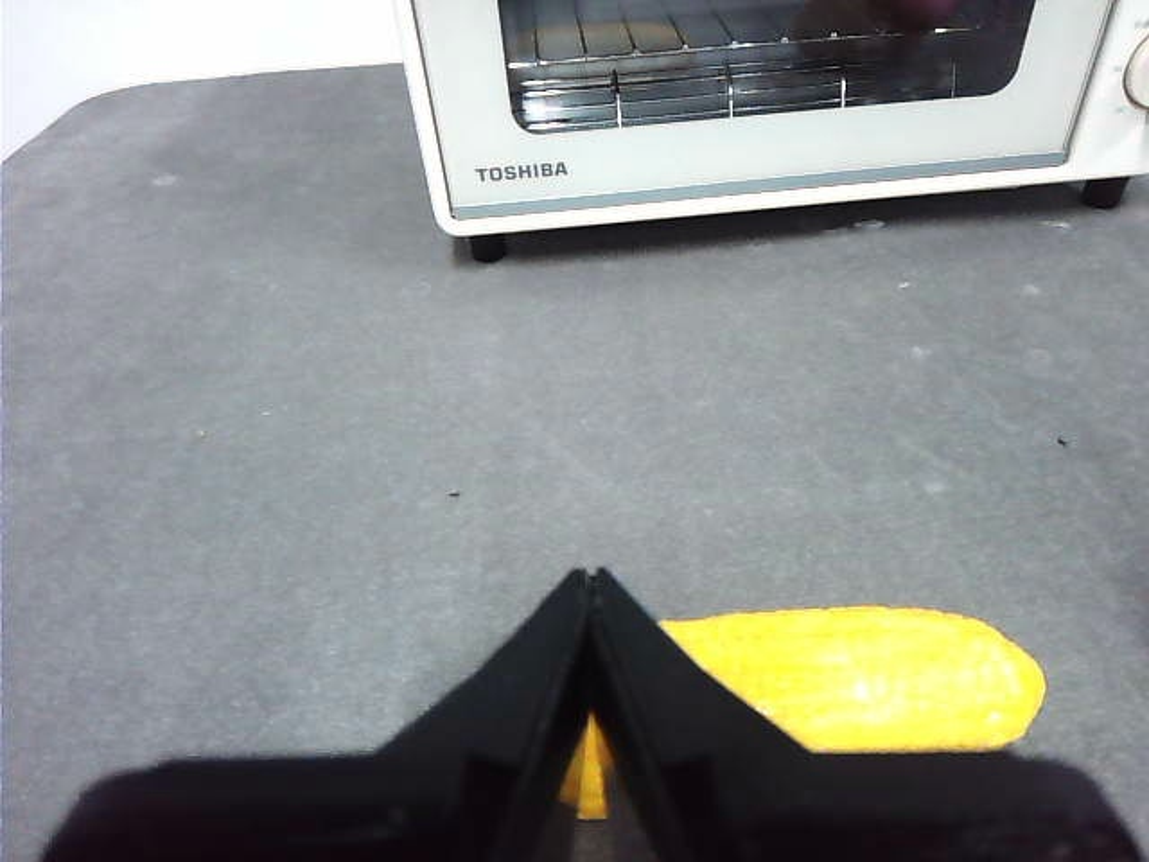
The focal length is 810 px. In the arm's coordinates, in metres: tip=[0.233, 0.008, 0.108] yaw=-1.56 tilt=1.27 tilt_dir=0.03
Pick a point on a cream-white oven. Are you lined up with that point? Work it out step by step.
Cream-white oven: pixel (568, 112)
Spot straight below the gripper: below the image
Gap right in the image ≈ -0.010 m
Gap up in the image ≈ 0.297 m
Image right, in the arm's axes = (cos(yaw), sin(yaw)) = (cos(-1.56), sin(-1.56)) = (0.011, -1.000)
Image up, in the arm's axes = (-sin(yaw), cos(yaw)) = (1.000, 0.011)
Move = gap right × image right + gap up × image up = -0.010 × (0.011, -1.000) + 0.297 × (1.000, 0.011) = (0.297, 0.013) m
Goal = tip + move = (0.233, 0.008) + (0.297, 0.013) = (0.530, 0.021) m
Distance to move = √(0.297² + 0.013²) = 0.297 m
Lined up (within 0.02 m)? 0.297 ≥ 0.02, so no
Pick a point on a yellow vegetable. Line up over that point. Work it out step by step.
Yellow vegetable: pixel (848, 677)
Spot straight below the gripper: below the image
Gap right in the image ≈ 0.053 m
Gap up in the image ≈ 0.029 m
Image right, in the arm's axes = (cos(yaw), sin(yaw)) = (cos(-1.56), sin(-1.56)) = (0.011, -1.000)
Image up, in the arm's axes = (-sin(yaw), cos(yaw)) = (1.000, 0.011)
Move = gap right × image right + gap up × image up = 0.053 × (0.011, -1.000) + 0.029 × (1.000, 0.011) = (0.030, -0.053) m
Goal = tip + move = (0.233, 0.008) + (0.030, -0.053) = (0.263, -0.045) m
Distance to move = √(0.030² + (-0.053)²) = 0.061 m
Lined up to begin with (within 0.02 m)? 0.061 ≥ 0.02, so no
